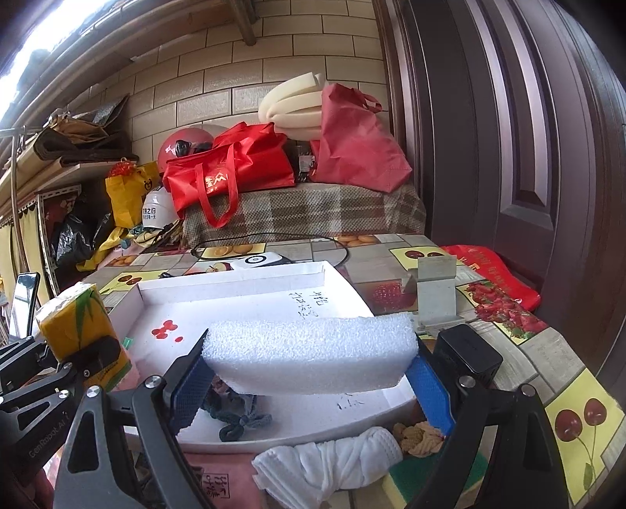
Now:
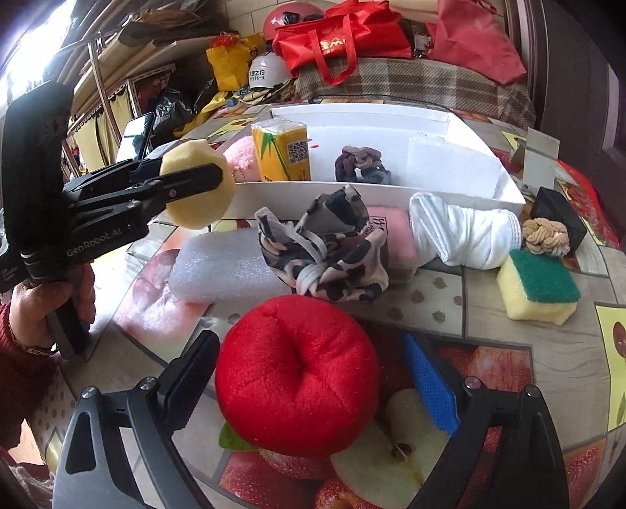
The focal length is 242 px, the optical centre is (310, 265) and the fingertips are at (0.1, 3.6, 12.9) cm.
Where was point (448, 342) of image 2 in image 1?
out of view
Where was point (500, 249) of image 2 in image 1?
[375, 473]
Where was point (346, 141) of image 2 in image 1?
[214, 322]
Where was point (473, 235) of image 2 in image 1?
[338, 473]
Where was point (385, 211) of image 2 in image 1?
[228, 466]
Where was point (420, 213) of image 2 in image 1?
[264, 481]
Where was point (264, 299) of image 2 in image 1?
out of view
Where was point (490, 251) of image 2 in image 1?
[364, 478]
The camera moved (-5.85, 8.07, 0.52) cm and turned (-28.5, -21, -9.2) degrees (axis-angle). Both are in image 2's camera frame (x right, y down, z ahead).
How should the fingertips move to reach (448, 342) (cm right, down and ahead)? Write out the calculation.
In image 1: out of view, so can't triangulate
Depth ≈ 11.6 cm
Right of the camera ≈ 7.9 cm
Down from the camera ≈ 4.4 cm
From the fingertips = (right, down, depth) - fingertips = (7.9, 4.4, 11.6) - (0.1, 3.6, 12.9) = (7.8, 0.8, -1.3) cm
Is that point where the fingertips would close? no
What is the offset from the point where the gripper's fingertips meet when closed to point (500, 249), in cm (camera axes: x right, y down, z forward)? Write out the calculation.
In image 1: (375, 473)
Lens distortion: too large to triangulate
Depth ≈ 12.0 cm
Right of the camera ≈ 12.2 cm
Down from the camera ≈ -1.0 cm
From the fingertips = (right, down, depth) - fingertips = (12.2, -1.0, 12.0) - (0.1, 3.6, 12.9) = (12.1, -4.6, -0.9) cm
Is that point where the fingertips would close? no
